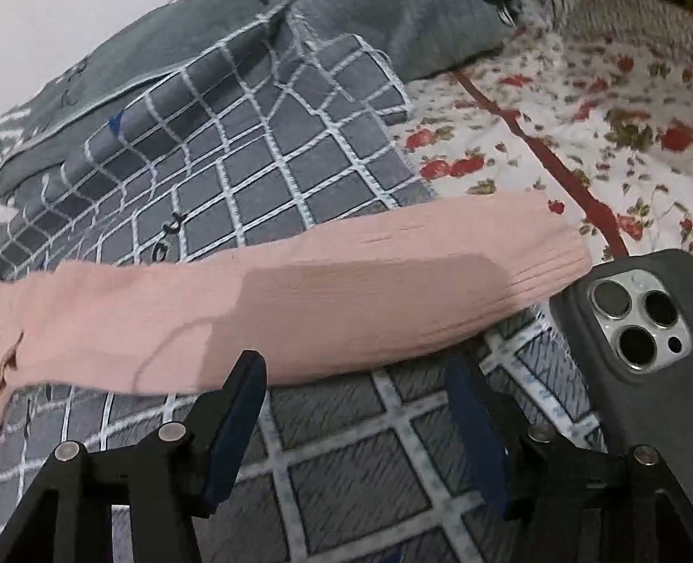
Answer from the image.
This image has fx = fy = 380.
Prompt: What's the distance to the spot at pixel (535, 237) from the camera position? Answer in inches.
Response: Approximately 5.1 in.

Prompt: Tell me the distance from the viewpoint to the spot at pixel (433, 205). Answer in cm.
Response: Somewhere near 16.3 cm.

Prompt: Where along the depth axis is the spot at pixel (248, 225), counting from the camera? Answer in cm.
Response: It's roughly 22.9 cm from the lens.

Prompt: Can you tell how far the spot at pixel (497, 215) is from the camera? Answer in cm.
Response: Somewhere near 14.4 cm.

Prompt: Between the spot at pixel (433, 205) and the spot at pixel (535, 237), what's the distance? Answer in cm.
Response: Just about 5.0 cm.

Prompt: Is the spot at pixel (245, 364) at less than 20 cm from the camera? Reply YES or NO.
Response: YES

